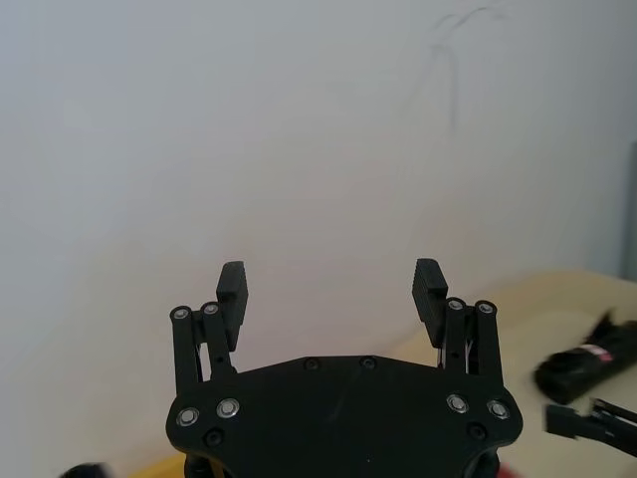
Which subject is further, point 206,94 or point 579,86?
point 579,86

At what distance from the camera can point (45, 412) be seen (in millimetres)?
347

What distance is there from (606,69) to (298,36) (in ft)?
1.940

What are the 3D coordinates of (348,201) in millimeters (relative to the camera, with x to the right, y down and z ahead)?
(37, -46, 467)

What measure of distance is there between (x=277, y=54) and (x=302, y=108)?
0.186 feet

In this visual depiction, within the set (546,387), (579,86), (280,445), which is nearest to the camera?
(280,445)

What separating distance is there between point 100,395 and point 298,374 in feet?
1.112

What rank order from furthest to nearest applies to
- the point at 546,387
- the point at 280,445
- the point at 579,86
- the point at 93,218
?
the point at 579,86
the point at 546,387
the point at 93,218
the point at 280,445

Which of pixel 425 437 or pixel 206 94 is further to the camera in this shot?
pixel 206 94

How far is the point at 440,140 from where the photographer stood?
522mm

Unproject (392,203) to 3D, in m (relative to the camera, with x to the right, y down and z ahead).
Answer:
(0.096, -0.047, 0.502)

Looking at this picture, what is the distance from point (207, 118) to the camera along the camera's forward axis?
36.6cm

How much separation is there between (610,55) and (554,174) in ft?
0.744

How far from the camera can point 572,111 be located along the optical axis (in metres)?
0.647

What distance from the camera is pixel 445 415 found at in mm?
104

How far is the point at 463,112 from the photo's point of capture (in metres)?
0.531

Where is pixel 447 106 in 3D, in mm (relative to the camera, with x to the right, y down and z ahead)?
(171, -177, 514)

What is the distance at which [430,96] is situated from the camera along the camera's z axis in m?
0.496

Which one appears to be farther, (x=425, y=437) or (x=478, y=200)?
(x=478, y=200)

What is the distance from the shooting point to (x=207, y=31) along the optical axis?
350mm

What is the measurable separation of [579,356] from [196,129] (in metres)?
0.540

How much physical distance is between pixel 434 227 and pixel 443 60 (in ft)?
0.713

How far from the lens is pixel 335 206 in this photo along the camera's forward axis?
0.458 m
